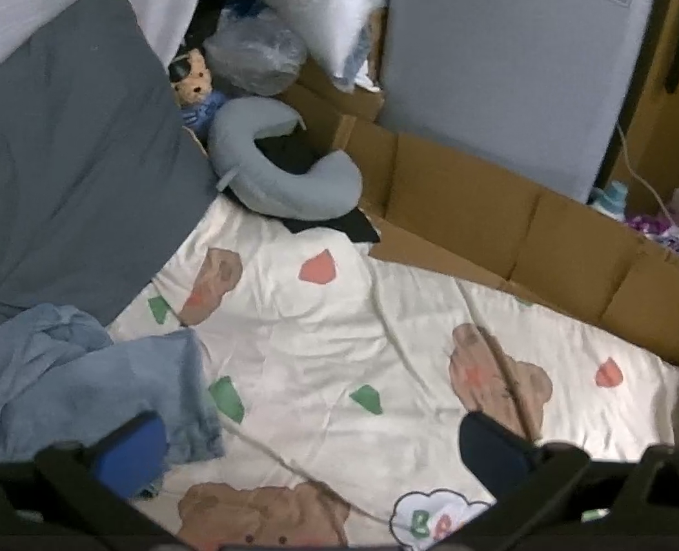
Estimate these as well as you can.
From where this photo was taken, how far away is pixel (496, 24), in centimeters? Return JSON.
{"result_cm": 64.2}
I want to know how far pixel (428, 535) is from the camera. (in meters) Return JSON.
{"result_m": 0.482}
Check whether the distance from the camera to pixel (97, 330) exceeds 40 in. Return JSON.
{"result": false}
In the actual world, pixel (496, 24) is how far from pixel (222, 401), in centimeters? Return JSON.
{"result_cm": 67.2}
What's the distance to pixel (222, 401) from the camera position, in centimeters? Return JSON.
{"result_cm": 56.5}
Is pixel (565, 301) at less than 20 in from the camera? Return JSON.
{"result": false}
